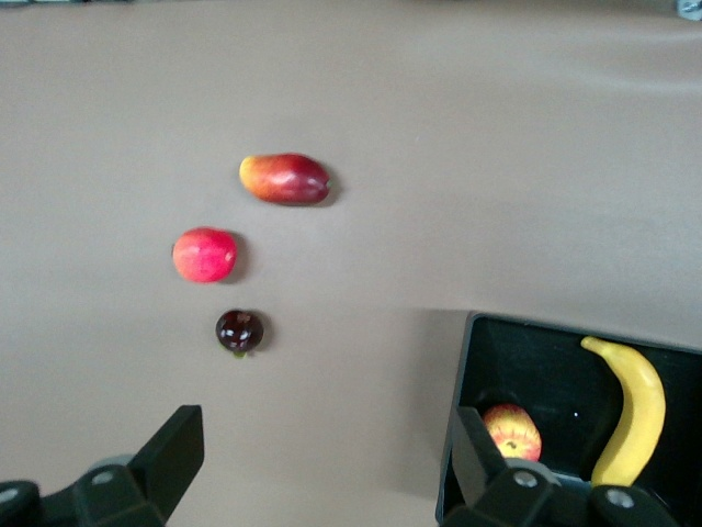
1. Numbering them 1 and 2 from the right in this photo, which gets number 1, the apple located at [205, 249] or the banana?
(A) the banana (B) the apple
(A) the banana
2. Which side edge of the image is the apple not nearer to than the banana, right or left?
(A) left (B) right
(B) right
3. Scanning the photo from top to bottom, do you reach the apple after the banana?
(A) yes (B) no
(B) no
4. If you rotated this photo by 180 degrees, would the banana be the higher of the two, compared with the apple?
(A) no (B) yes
(B) yes
